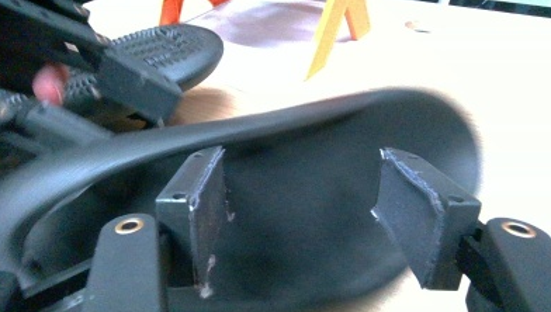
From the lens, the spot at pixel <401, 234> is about 3 inches away.
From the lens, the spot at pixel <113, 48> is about 6 inches away.
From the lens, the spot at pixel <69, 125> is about 4 inches away.
